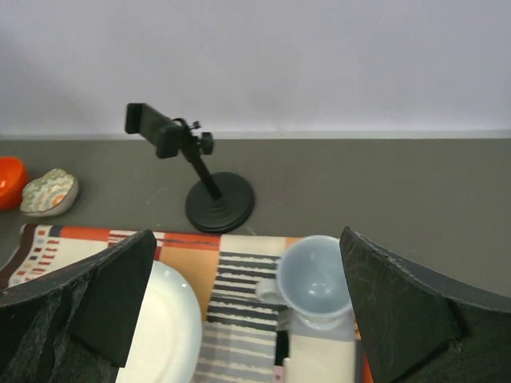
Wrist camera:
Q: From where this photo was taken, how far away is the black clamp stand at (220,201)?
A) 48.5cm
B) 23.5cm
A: A
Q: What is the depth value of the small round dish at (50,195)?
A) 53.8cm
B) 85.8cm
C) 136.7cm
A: A
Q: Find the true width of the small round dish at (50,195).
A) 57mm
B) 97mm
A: B
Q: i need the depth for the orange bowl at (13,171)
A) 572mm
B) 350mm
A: A
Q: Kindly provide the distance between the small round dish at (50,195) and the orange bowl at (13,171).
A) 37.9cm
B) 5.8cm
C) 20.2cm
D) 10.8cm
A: D
